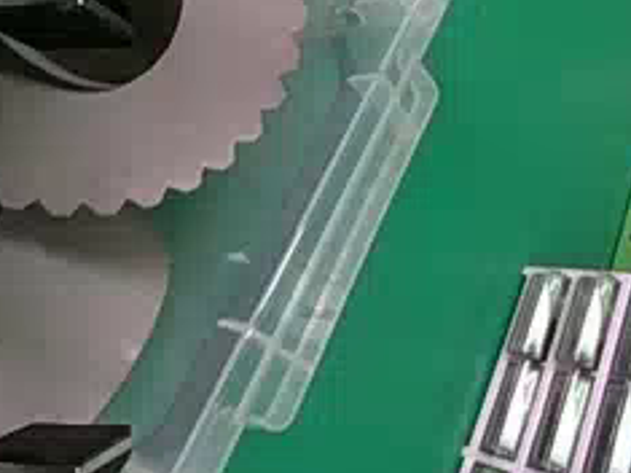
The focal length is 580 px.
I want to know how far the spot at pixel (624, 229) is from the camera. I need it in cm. 60.4 cm
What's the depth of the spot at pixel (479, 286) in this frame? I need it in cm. 45.1 cm
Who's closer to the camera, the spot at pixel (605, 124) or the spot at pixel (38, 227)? the spot at pixel (38, 227)
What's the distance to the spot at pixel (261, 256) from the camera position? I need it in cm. 17.9 cm
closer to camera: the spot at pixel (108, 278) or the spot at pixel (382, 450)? the spot at pixel (108, 278)
